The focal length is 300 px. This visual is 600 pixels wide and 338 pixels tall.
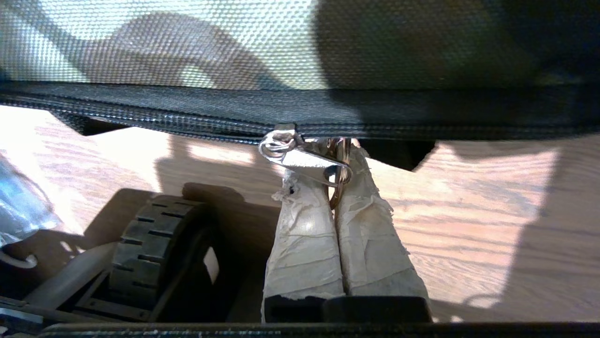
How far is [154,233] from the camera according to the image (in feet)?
1.001

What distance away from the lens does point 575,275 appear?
0.339 m

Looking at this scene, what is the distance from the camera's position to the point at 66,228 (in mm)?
510

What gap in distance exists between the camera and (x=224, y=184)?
1.202 feet

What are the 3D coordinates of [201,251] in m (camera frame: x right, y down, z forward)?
(-0.110, 0.090, 0.337)

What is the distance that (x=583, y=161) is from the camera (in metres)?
0.259

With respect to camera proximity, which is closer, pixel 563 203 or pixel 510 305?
pixel 563 203

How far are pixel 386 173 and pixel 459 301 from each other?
0.795 ft

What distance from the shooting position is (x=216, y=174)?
1.177 ft

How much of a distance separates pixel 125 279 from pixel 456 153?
0.335 meters

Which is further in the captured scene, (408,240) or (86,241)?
(86,241)

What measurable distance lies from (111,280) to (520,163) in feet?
1.309

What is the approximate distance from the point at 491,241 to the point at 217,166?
32.1 cm

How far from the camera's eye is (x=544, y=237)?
31.6 centimetres

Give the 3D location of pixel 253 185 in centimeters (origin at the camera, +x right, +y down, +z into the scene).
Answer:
(-5.6, 1.8, 35.7)

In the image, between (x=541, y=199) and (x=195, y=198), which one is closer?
(x=541, y=199)

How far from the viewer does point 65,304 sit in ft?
0.945

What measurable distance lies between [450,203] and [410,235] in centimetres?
6.4

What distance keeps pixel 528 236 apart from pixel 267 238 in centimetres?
30.4

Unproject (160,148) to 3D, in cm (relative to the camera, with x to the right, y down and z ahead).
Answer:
(-16.4, -2.6, 35.2)

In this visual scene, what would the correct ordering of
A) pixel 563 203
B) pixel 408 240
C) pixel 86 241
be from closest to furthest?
pixel 563 203, pixel 408 240, pixel 86 241

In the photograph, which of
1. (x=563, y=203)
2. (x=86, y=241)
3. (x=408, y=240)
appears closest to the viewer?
(x=563, y=203)

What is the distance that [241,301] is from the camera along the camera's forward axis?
0.366 meters
